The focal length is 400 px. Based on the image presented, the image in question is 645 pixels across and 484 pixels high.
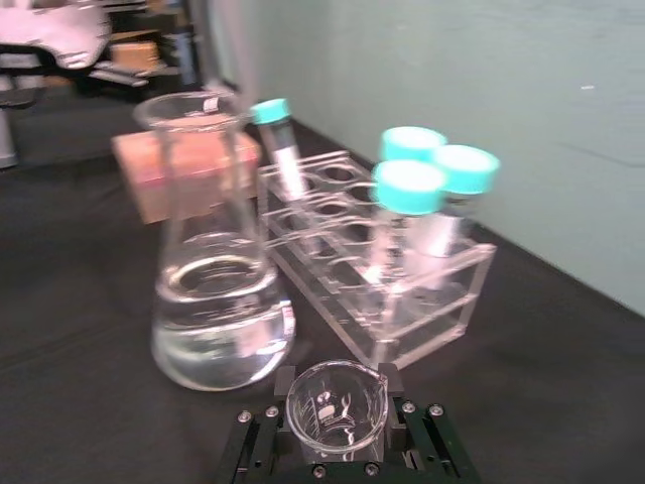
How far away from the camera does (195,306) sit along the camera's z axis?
0.199 meters

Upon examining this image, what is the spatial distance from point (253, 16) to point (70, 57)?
1193mm

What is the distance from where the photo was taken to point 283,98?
51.85 inches

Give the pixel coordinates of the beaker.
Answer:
(335,408)

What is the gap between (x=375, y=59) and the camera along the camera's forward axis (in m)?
0.924

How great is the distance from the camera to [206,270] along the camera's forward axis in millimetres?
196

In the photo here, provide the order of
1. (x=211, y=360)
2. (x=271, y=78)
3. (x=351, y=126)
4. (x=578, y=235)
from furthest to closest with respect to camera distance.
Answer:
(x=271, y=78) > (x=351, y=126) > (x=578, y=235) > (x=211, y=360)

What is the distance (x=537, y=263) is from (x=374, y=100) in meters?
0.736

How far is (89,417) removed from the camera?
0.695 ft

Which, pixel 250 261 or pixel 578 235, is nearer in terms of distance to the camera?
pixel 250 261

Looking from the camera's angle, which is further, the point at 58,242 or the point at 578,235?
the point at 578,235

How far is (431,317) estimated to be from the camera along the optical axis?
0.787ft

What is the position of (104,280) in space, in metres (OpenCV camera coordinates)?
(-0.164, 0.028, 0.298)

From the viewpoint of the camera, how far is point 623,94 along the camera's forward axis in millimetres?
560

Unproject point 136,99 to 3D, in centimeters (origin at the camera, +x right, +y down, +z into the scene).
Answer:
(-13.5, -10.5, 28.8)

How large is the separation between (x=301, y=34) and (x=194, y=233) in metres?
1.098

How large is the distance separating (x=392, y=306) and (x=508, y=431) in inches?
3.86

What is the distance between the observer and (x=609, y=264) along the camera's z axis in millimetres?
657
